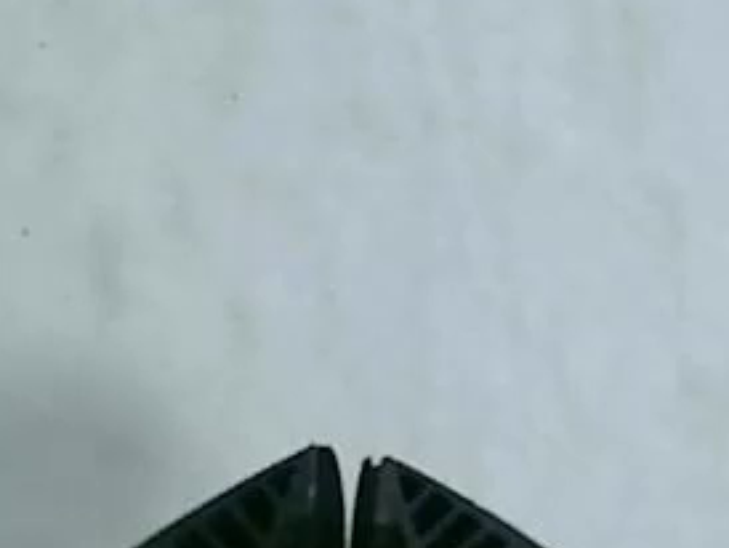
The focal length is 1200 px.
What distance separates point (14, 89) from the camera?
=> 6.9 inches
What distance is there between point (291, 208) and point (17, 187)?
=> 1.6 inches
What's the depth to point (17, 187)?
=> 6.8 inches
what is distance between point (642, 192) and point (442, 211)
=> 1.6 inches
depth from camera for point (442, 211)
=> 7.7 inches
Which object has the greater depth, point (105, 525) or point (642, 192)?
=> point (642, 192)
